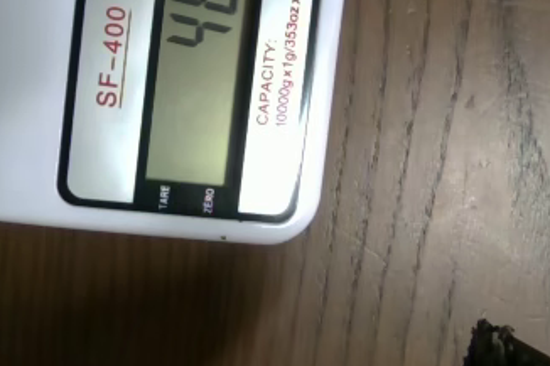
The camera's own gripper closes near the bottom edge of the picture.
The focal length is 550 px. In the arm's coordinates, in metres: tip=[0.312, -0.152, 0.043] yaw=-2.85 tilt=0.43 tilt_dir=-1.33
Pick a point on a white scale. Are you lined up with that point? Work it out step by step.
White scale: pixel (97, 2)
Where the gripper would land: (202, 289)
Offset right in the image ~ -0.025 m
Offset up in the image ~ 0.070 m
Image right, in the arm's axes = (cos(yaw), sin(yaw)) = (cos(-2.85), sin(-2.85)) = (-0.958, -0.287)
Image up, in the arm's axes = (-sin(yaw), cos(yaw)) = (0.287, -0.958)
Move = offset right * image right + offset up * image up = -0.025 * (-0.958, -0.287) + 0.070 * (0.287, -0.958) = (0.044, -0.060) m
Target = tip + move = (0.312, -0.152) + (0.044, -0.060) = (0.356, -0.212) m
Distance to move = sqrt(0.044**2 + (-0.060)**2) = 0.074 m
Lined up (within 0.02 m)? 0.074 >= 0.02, so no
